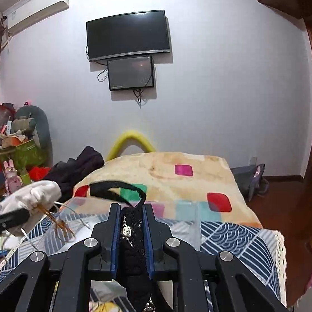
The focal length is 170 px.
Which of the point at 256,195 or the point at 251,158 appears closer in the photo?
the point at 256,195

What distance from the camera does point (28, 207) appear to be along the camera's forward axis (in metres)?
0.16

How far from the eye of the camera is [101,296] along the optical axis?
7.71 inches

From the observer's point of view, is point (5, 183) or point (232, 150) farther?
point (232, 150)

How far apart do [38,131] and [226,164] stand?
1.69 metres

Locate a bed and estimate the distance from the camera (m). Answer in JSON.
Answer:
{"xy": [161, 172], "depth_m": 0.783}

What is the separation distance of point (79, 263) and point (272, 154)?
2067mm

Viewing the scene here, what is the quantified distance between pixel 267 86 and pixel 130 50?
52.73 inches

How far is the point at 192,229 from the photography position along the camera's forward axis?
0.31 metres

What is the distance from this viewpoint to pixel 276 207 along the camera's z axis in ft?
4.31

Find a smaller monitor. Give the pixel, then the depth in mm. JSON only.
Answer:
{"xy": [131, 72], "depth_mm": 1353}

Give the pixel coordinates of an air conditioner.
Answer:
(38, 7)

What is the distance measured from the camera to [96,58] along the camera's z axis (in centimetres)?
131.7

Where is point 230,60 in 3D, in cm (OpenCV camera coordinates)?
(71.2, -87.2, 132.9)

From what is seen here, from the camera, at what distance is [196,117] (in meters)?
1.54

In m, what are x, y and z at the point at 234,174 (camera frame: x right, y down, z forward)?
(0.730, 0.153, 1.486)

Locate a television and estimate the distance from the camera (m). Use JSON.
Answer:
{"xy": [129, 34], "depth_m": 1.234}

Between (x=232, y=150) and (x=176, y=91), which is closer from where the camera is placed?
(x=176, y=91)

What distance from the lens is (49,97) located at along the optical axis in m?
1.50

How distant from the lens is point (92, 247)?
0.07 meters

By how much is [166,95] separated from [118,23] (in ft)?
2.65
